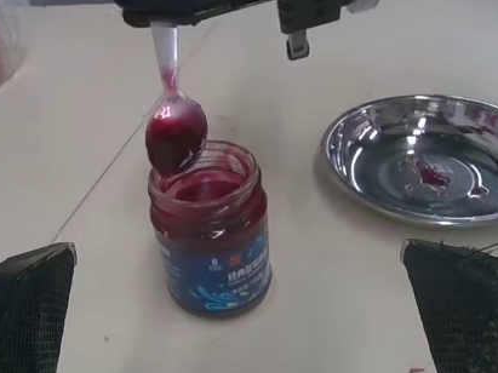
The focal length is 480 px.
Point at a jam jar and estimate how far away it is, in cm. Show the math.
Pixel: (207, 208)
Edge pixels: (158, 242), (266, 218)
Span in the image = √((266 - 158)² + (242 - 218)²) = 111 px
True span ≈ 5.1 cm
Depth = focal length × true span / span in the image = 480 × 5.1 / 111 = 22.1 cm
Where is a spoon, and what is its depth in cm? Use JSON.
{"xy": [175, 136], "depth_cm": 20.7}
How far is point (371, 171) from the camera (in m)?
0.32
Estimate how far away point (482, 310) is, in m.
0.07
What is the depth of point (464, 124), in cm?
32.2
